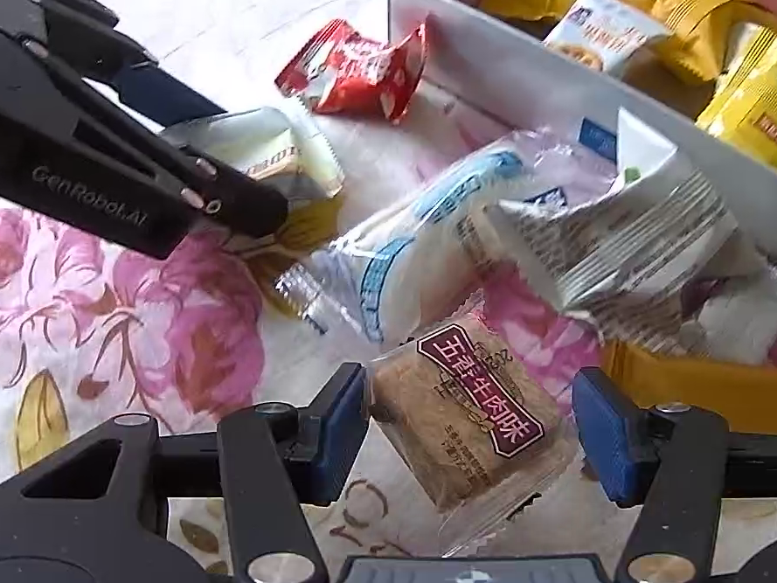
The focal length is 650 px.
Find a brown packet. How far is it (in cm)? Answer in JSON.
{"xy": [480, 433], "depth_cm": 12.8}
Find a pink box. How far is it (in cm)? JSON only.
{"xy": [489, 62], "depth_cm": 26.9}
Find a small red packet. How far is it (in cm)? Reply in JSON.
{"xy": [343, 70], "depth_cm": 27.3}
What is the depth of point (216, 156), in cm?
22.7
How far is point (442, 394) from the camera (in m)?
0.133
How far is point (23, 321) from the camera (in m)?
0.193
